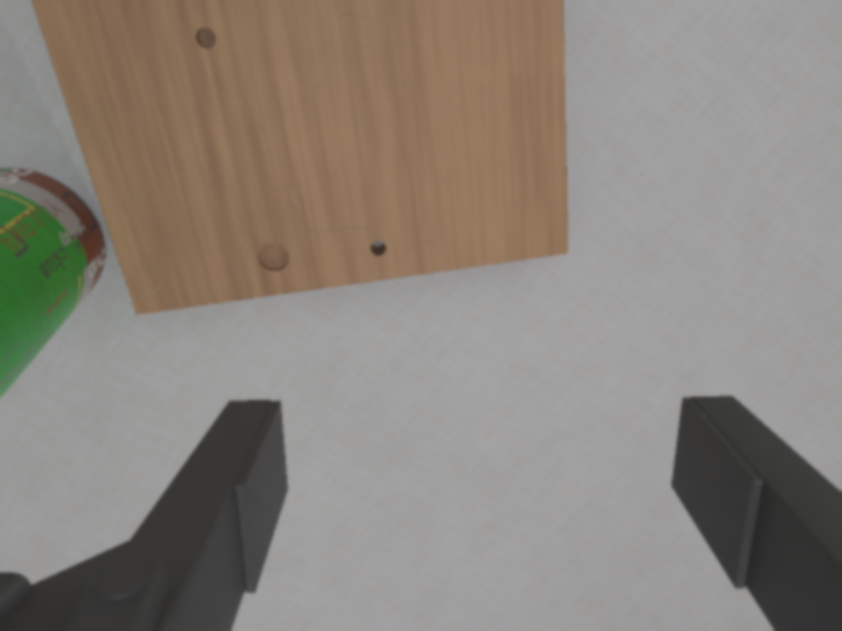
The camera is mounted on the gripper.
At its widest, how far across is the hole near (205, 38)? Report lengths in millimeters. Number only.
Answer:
6
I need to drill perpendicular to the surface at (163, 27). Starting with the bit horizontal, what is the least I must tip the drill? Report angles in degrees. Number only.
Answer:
90
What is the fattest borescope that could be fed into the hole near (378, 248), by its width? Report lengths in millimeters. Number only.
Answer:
6
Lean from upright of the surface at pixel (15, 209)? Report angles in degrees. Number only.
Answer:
0
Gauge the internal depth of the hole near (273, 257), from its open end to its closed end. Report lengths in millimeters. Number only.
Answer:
3
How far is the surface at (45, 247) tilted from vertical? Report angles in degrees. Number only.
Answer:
0
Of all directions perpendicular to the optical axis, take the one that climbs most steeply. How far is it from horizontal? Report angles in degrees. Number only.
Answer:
26
